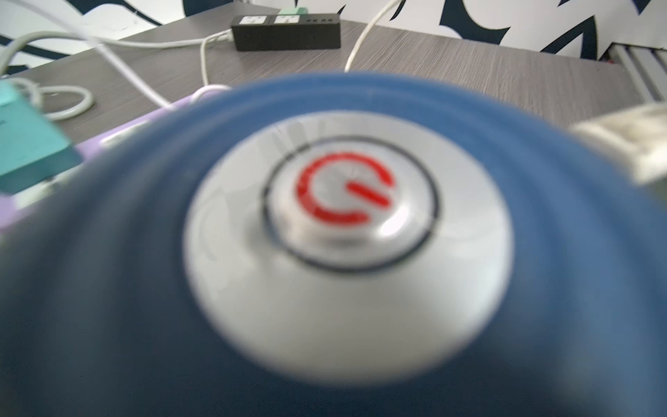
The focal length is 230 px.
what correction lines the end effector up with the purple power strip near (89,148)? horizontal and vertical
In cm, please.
Left 17.3 cm; up 4.6 cm.
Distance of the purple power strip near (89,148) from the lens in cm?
Roughly 16.0 cm.
